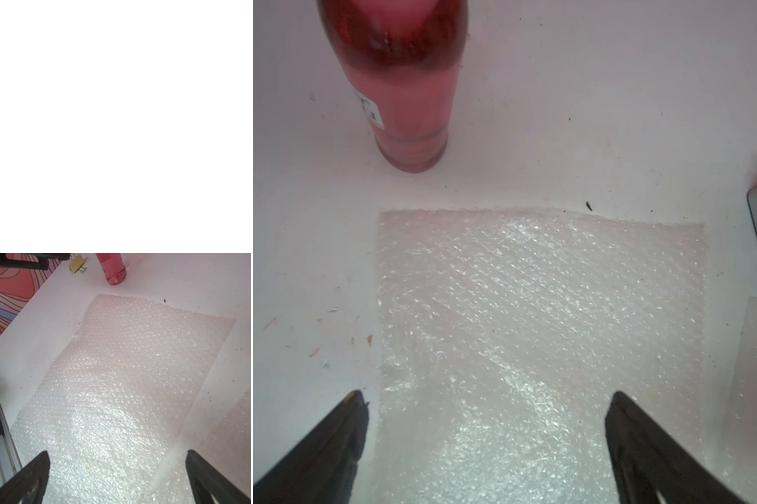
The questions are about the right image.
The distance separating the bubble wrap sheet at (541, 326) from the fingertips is 15.8 cm.
